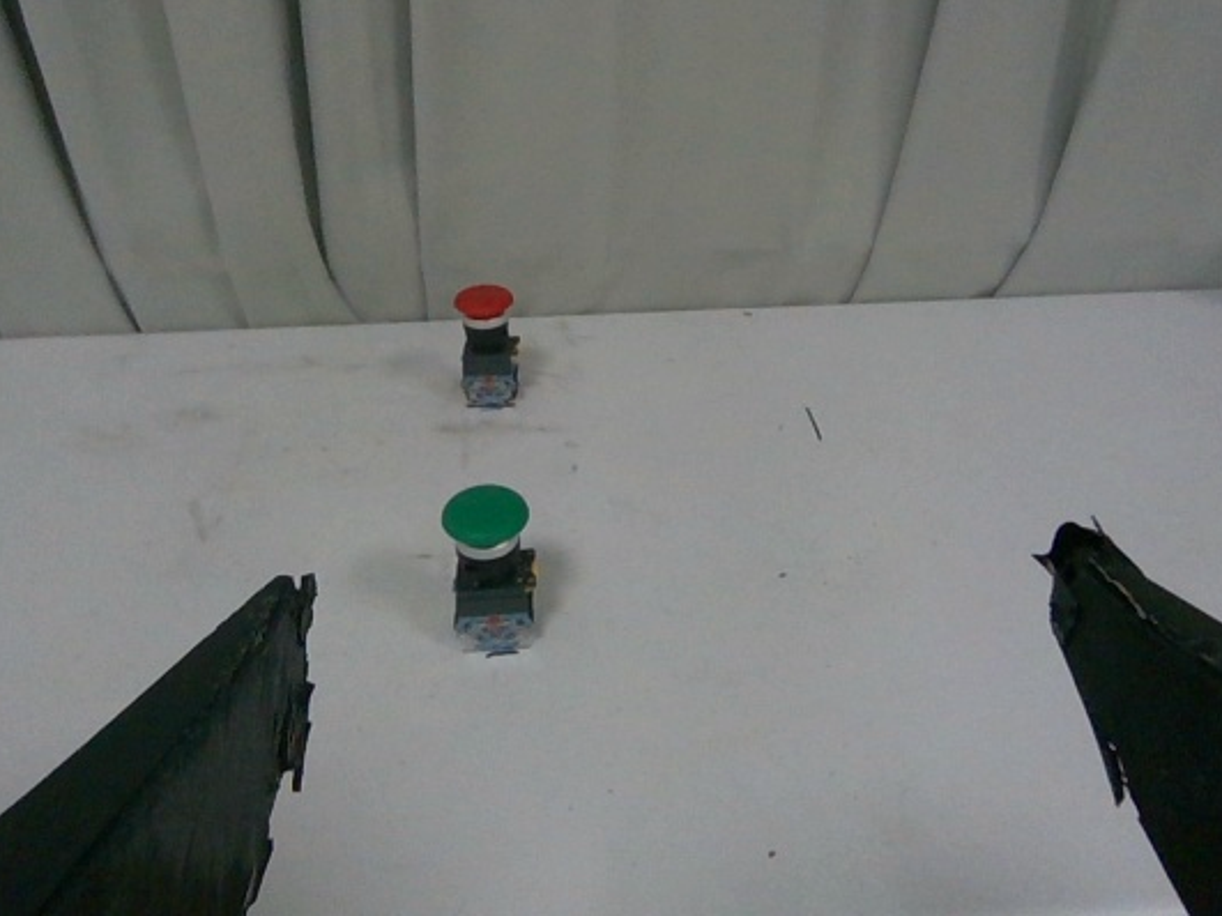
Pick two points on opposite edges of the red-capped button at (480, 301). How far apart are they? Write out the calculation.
True span ~ 3.6 cm
Edge pixels: (454, 301), (512, 301)
Span in the image = 512 - 454 = 58 px
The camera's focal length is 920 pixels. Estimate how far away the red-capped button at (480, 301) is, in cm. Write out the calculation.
Distance = focal length * true span / span in the image = 920 * 3.6 / 58 = 57.1 cm
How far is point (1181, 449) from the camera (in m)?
0.552
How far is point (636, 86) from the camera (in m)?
0.599
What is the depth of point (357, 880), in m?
0.338
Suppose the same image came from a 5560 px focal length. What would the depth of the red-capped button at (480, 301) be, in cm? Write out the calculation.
Distance = focal length * true span / span in the image = 5560 * 3.6 / 58 = 345.1 cm
